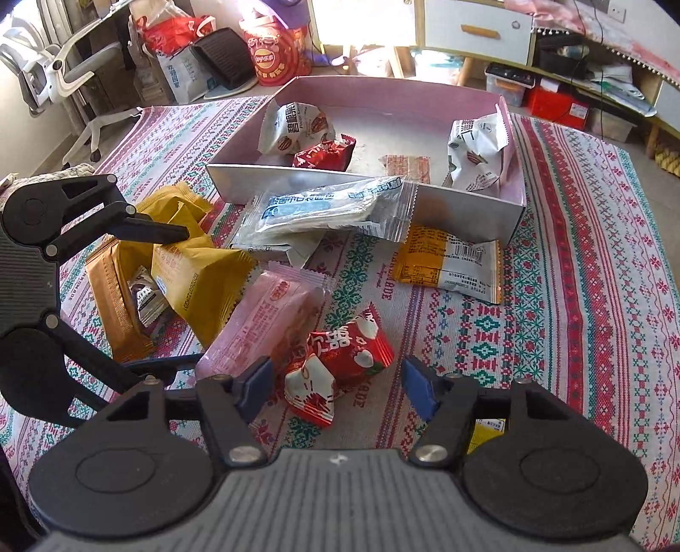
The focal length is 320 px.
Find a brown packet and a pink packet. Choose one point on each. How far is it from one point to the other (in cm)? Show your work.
Brown packet: at (114, 297), depth: about 20.3 cm
Pink packet: at (259, 327), depth: about 17.3 cm
Offset across the image: about 13.1 cm
Depth offset = 20.3 - 17.3 = 3.0 cm
Straight-line distance = sqrt(offset across the image^2 + depth offset^2) = sqrt(13.1^2 + 3.0^2) = 13.4 cm
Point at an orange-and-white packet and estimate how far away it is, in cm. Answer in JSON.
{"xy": [449, 263], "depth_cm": 19.8}
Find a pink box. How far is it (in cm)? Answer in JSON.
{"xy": [506, 212], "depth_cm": 18.5}
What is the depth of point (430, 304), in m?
0.197
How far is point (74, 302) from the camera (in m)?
0.247
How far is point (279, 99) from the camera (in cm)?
31.5
